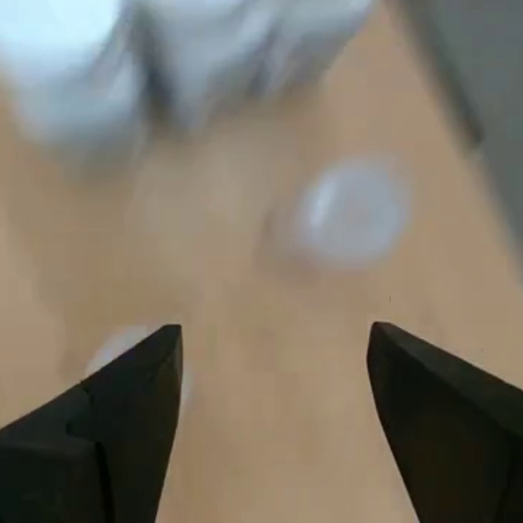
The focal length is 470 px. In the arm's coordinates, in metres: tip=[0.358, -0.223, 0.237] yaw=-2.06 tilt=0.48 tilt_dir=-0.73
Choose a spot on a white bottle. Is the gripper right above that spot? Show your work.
White bottle: pixel (51, 44)
Going straight down, the gripper lands at: (229, 329)
Offset right in the image: about -0.056 m
Offset up in the image: about 0.072 m
Image right, in the arm's axes = (cos(yaw), sin(yaw)) = (cos(-2.06), sin(-2.06)) = (-0.470, -0.883)
Image up, in the arm's axes = (-sin(yaw), cos(yaw)) = (0.883, -0.470)
Move = offset right * image right + offset up * image up = -0.056 * (-0.470, -0.883) + 0.072 * (0.883, -0.470) = (0.090, 0.016) m
Target = tip + move = (0.358, -0.223) + (0.090, 0.016) = (0.448, -0.207) m
Distance to move = sqrt(0.090^2 + 0.016^2) = 0.091 m
Lined up (within 0.02 m)? 0.091 >= 0.02, so no
